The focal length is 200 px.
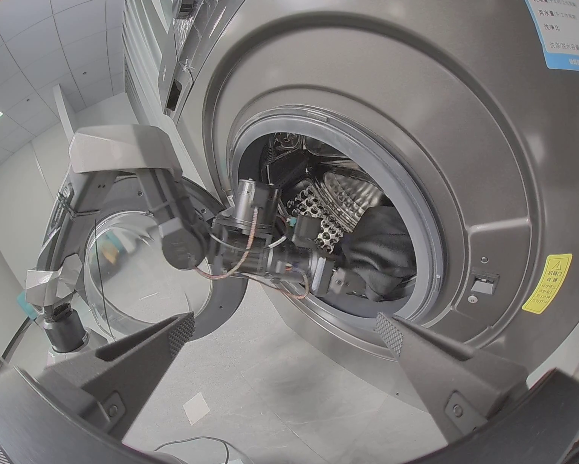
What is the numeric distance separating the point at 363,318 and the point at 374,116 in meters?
0.268

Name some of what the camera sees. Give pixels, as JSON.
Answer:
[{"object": "glass door", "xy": [137, 266]}]

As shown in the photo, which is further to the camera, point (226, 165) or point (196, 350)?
point (196, 350)

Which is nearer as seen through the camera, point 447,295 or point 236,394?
point 447,295

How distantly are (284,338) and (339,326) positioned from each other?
394mm

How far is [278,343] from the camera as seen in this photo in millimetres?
651

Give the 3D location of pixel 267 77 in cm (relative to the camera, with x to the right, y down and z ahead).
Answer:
(-1.9, -13.8, 14.4)

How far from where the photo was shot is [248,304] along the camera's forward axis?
0.868 meters

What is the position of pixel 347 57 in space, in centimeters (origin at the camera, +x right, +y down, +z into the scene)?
(3.7, -10.8, 9.2)

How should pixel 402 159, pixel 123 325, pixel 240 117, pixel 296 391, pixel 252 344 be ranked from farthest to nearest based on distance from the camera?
pixel 252 344
pixel 296 391
pixel 123 325
pixel 240 117
pixel 402 159

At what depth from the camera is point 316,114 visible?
0.440ft

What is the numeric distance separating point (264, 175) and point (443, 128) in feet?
1.000

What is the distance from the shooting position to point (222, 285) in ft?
1.400

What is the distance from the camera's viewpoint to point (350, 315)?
0.973 ft

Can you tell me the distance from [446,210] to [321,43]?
139 millimetres

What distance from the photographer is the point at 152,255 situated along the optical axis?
14.14 inches

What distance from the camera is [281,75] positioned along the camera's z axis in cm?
13.4

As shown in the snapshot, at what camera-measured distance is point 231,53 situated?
5.46 inches
